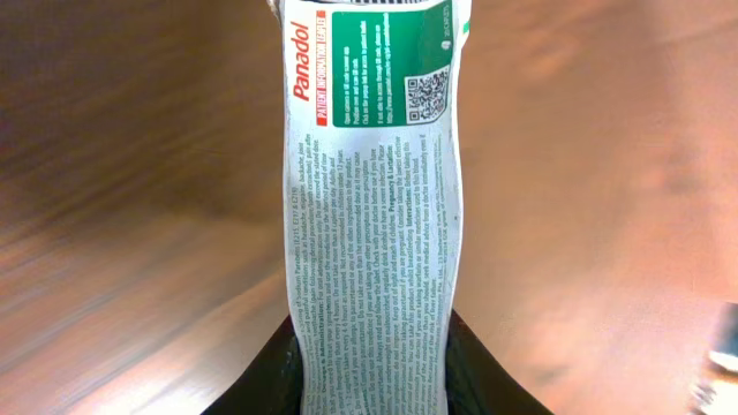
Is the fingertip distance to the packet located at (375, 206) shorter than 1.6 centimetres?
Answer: no
